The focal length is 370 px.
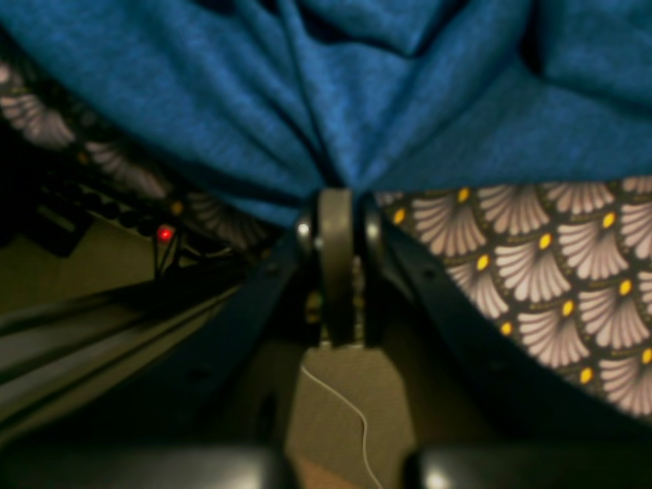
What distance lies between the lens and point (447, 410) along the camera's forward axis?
6.4 centimetres

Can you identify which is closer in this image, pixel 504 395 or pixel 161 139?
pixel 504 395

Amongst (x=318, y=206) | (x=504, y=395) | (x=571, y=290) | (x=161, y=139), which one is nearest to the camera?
(x=504, y=395)

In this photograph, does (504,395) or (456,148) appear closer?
(504,395)

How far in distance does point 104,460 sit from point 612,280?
17.3 cm

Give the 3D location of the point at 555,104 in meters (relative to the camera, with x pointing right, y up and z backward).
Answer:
(0.083, 0.051, -0.128)

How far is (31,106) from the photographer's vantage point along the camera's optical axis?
146 millimetres

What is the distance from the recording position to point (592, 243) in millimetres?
143

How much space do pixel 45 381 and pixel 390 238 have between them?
197mm

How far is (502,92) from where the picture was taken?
12.8 centimetres

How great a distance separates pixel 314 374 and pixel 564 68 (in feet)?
2.878

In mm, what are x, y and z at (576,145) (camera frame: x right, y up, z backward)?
(91, 36, -129)

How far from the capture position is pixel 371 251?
93 millimetres

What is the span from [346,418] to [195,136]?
0.916 meters

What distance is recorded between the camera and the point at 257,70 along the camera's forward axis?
0.121 m

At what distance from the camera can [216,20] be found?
125mm

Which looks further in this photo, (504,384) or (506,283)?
(506,283)

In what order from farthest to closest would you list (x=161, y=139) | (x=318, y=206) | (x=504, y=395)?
(x=161, y=139)
(x=318, y=206)
(x=504, y=395)

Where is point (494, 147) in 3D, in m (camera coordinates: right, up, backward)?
(0.060, 0.034, -0.128)

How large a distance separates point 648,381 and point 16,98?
27.1 cm

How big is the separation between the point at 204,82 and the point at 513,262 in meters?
0.130

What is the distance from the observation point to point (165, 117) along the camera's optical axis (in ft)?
0.401

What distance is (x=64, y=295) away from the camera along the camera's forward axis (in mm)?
904
